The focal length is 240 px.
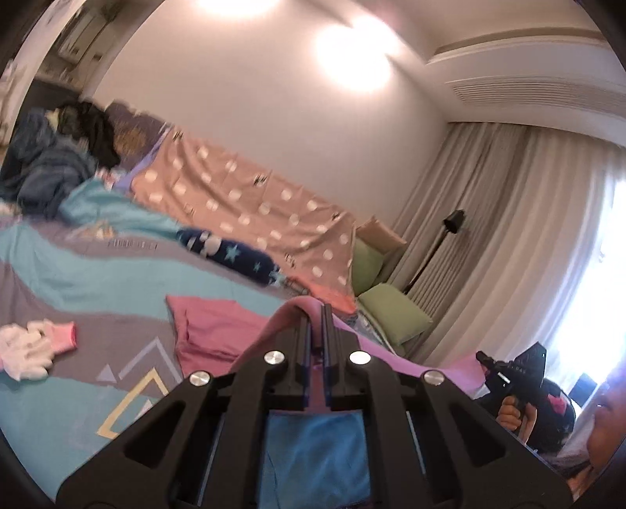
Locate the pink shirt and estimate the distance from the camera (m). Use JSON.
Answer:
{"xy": [219, 329], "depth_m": 0.427}

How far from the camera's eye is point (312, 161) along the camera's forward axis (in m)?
1.648

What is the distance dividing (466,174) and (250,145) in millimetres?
1685

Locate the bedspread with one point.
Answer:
(78, 274)

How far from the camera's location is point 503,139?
4.427 feet

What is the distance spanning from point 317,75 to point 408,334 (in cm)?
188.2

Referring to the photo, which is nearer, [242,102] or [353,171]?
[242,102]

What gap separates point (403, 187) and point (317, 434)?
207.9 cm

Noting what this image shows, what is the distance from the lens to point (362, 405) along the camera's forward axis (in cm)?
6.7

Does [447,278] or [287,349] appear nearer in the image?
[287,349]

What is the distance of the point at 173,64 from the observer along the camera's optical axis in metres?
1.074

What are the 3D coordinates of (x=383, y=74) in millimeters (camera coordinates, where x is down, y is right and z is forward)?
(-1498, 608, 1620)

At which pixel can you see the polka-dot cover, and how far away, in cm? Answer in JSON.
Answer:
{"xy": [243, 200], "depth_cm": 134.9}

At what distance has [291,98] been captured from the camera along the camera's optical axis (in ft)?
4.798

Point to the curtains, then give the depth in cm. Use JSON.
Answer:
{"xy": [508, 235], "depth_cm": 119.1}

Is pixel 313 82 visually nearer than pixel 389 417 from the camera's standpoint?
No

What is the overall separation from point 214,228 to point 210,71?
1137 mm

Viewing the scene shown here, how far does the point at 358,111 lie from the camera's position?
1660 millimetres

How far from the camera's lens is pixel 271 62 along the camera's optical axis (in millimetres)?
1319

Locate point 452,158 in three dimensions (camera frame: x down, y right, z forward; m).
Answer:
(-0.810, 1.267, 1.813)

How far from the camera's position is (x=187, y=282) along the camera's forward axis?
0.517 meters
